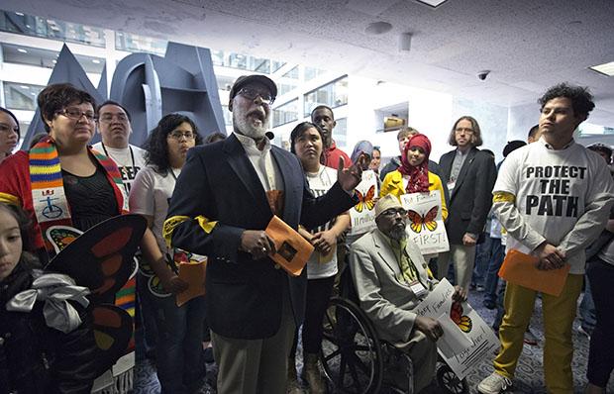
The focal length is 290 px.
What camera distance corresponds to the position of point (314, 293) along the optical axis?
2.11 meters

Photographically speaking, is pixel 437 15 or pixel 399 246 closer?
pixel 399 246

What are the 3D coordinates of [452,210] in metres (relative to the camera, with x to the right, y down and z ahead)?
(1.52, 0.14, 3.08)

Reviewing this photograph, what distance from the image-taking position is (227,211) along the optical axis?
50.7 inches

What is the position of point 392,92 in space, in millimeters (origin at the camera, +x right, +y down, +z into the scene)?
(3098, -3779, 10625)

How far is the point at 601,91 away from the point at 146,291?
27.2ft

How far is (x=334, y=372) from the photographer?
2473 millimetres

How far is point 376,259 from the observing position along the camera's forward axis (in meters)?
2.14

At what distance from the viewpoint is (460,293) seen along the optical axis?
6.94 feet

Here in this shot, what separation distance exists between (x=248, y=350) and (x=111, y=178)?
48.5 inches

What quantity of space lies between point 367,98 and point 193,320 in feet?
38.2

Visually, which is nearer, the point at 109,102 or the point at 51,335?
the point at 51,335

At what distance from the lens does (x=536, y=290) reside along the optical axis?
209 centimetres

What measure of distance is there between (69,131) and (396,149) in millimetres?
10656

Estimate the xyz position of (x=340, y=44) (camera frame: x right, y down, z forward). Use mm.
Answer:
(435, -2004, 3848)

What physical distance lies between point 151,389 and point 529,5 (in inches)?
186

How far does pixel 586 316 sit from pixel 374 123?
9.82 metres

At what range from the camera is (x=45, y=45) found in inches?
520

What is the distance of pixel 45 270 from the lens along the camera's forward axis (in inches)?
46.4

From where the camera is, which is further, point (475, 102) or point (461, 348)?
point (475, 102)

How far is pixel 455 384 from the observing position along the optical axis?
207 centimetres

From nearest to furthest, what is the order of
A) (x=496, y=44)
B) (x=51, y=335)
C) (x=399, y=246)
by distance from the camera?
(x=51, y=335), (x=399, y=246), (x=496, y=44)

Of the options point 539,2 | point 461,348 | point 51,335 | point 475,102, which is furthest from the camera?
point 475,102
